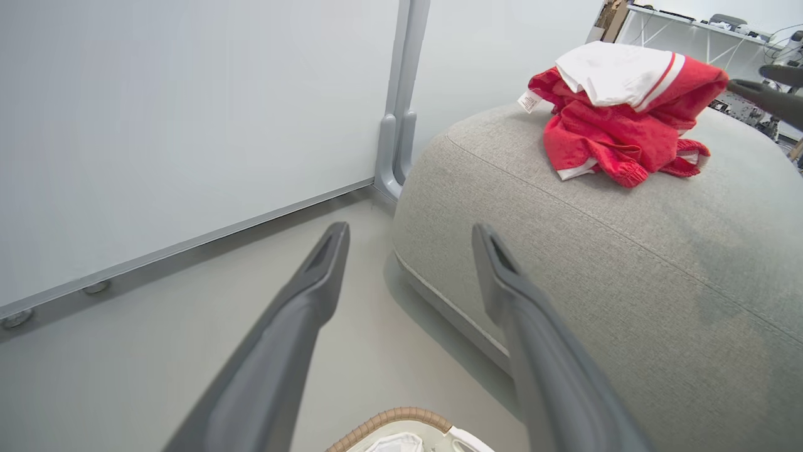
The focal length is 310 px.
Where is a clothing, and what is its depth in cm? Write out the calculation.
Position in the image: (615, 118)
Opposite edges: (613, 180), (628, 45)
Size in pixels = √((628 - 613)² + (180 - 45)²) = 136 px
Physical size ≈ 14.4 cm
Distance from the camera = focal length × physical size / size in pixels = 310 × 14.4 / 136 = 32.8 cm
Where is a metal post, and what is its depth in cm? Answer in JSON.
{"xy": [402, 95], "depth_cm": 67.8}
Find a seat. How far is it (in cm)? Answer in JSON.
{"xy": [627, 251], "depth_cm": 29.1}
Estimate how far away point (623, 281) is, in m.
0.289
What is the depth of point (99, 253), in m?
0.418
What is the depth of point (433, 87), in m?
0.739
